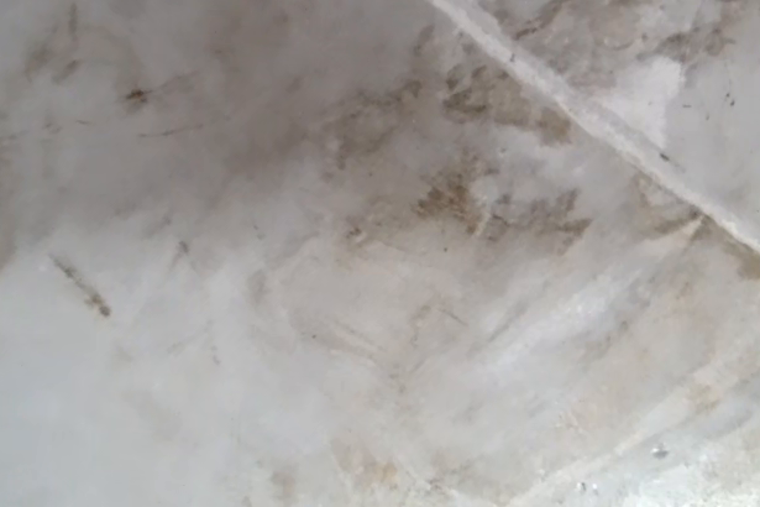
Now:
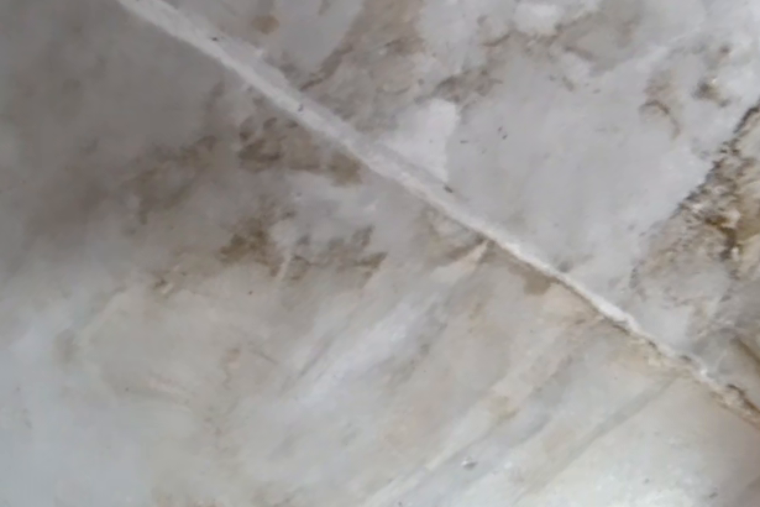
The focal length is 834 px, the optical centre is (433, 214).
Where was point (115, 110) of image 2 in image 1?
[321, 48]
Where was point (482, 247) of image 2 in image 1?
[696, 223]
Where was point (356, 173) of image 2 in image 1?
[565, 132]
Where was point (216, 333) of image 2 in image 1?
[408, 287]
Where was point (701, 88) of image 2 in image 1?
out of view
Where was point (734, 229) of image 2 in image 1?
out of view
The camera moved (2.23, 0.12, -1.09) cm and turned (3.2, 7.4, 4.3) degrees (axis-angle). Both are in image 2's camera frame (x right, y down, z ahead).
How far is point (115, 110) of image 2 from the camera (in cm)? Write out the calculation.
Match in image 1: (321, 48)
Lens distortion: small, but non-square pixels can throw off triangulation
Depth by eye: about 18.8 cm
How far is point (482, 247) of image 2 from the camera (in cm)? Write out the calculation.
Match in image 1: (696, 223)
Lens distortion: small
Corrected for the turn = (696, 223) rotated by (-3.2, -7.4, -4.3) degrees = (584, 253)
Parallax in x = 584 - 482 = 102 px
Pixels from centre = 584 - 433 = 151 px
Depth = (focal length * move right - pixels from centre * move ahead) / parallax = (834 * 2.23 - 151 * (-1.09)) / 102 = (1859.82 - (-164.59)) / 102 = 2024.41 / 102 = 19.8 cm
